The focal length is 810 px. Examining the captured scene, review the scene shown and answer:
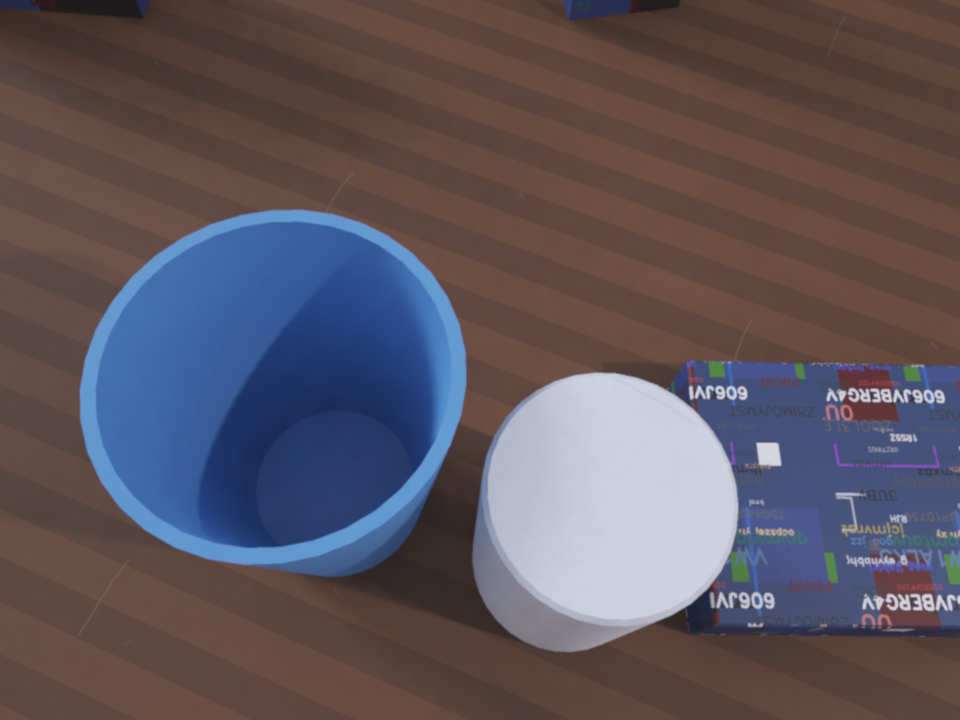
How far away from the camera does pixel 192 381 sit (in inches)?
7.92

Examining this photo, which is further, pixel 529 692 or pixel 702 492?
pixel 529 692

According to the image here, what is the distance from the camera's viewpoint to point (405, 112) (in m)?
0.311

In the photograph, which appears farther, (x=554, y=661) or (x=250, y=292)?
(x=554, y=661)

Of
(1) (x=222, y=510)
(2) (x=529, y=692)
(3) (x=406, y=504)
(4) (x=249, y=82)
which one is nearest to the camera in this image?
(3) (x=406, y=504)

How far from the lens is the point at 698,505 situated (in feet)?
0.556

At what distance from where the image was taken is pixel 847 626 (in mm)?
215

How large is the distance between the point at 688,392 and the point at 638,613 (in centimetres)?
9.6

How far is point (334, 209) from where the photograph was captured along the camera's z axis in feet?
0.959

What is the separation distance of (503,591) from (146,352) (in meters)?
0.098

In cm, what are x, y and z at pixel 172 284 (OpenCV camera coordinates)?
(-6.8, -1.7, 17.9)

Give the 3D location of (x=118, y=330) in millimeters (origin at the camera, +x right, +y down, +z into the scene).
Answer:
(-75, -6, 169)

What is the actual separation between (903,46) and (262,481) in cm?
30.3

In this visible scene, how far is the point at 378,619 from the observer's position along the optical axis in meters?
0.238

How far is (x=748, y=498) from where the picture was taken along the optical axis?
8.96 inches

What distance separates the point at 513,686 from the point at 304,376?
10.7 cm

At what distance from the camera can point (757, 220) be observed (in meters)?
0.296

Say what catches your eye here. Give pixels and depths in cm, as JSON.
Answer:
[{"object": "cylinder", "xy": [600, 512], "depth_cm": 16.8}]
